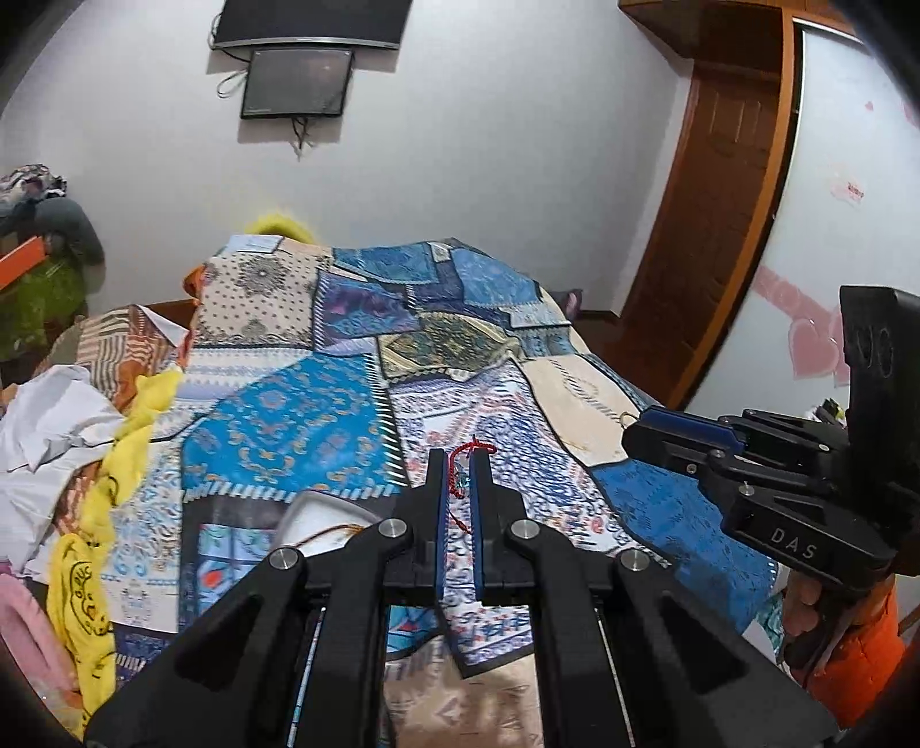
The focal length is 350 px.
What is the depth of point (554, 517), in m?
0.264
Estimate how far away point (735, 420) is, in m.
0.143
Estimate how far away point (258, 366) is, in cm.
49.6
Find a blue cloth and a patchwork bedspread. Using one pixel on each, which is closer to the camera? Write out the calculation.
Blue cloth: pixel (490, 284), depth ~ 82.1 cm
Patchwork bedspread: pixel (330, 367), depth ~ 45.9 cm
Comparison: 45.9 < 82.1
Closer to the camera: patchwork bedspread
